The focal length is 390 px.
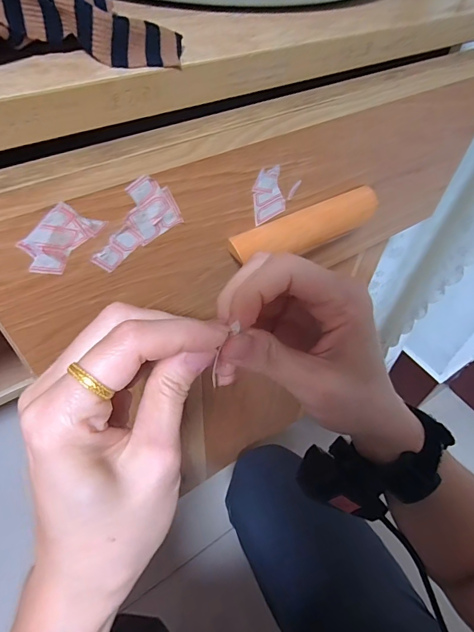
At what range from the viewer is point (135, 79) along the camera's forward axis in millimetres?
160

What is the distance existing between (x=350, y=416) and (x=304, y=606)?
14.88 inches

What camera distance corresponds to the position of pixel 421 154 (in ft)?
1.02

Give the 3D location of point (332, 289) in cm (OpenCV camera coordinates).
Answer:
(4.5, -1.2, 18.3)

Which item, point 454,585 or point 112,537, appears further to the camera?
point 454,585

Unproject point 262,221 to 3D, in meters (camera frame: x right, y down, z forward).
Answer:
(0.016, -0.060, 0.246)

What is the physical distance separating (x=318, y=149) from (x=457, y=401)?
2.939 ft

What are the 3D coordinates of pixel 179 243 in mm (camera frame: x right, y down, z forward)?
(-32, -40, 217)

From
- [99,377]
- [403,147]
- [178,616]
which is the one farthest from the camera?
[178,616]

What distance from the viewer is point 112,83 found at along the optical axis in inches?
6.17

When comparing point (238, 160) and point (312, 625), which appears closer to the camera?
point (238, 160)

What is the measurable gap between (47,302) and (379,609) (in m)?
0.44

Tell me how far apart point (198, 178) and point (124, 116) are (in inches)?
1.69

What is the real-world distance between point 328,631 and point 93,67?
53.8 cm

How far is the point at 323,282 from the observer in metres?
0.18

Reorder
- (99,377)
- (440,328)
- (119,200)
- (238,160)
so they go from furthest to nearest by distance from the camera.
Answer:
(440,328) > (238,160) > (119,200) > (99,377)

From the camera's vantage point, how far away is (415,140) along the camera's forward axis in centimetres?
29.4

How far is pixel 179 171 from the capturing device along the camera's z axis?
0.18 m

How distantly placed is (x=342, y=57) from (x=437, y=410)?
3.112 feet

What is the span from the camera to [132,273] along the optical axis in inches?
8.32

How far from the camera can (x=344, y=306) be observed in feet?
0.60

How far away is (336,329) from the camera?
0.629ft

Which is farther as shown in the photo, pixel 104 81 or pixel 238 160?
pixel 238 160
